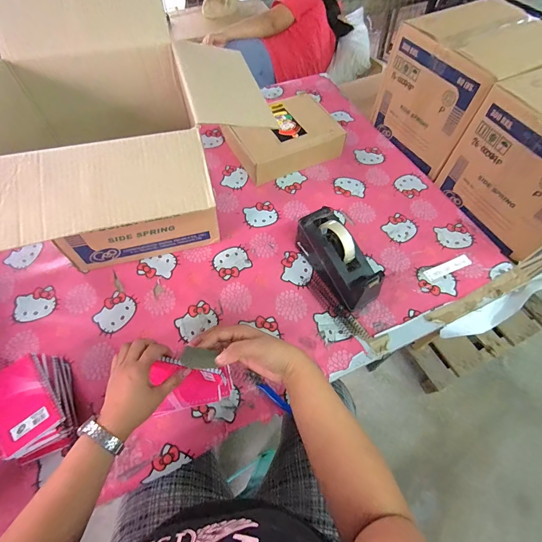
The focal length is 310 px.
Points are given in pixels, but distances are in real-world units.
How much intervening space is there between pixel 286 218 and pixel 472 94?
0.465 meters

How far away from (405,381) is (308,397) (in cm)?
98.1

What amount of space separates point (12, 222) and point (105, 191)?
12.0 centimetres

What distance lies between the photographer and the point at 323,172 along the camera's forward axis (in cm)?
83.7

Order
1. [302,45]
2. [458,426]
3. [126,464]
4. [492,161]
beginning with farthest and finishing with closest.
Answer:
[302,45]
[458,426]
[492,161]
[126,464]

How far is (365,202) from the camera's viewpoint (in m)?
0.781

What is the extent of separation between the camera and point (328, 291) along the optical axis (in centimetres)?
65.1

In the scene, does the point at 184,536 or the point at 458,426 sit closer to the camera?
the point at 184,536

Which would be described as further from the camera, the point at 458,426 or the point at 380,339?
the point at 458,426

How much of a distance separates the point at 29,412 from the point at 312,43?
1561mm

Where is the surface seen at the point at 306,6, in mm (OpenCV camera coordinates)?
(148, -1090, 1281)

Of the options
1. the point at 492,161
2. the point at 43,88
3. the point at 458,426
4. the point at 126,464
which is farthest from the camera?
the point at 458,426

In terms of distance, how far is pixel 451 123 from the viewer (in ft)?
2.350

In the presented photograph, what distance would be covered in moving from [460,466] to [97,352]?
127.6cm

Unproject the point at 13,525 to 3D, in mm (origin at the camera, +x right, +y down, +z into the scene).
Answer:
(-278, 275, 336)

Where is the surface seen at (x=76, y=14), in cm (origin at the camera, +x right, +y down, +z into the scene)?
(-36.3, -47.8, 58.1)

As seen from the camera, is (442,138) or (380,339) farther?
(442,138)

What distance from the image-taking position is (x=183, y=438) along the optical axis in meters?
0.514

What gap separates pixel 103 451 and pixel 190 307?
287mm

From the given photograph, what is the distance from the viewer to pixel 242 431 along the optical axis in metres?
1.106

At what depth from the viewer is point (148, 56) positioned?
0.628 metres

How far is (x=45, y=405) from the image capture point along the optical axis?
0.476m

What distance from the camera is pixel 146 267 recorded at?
26.65 inches
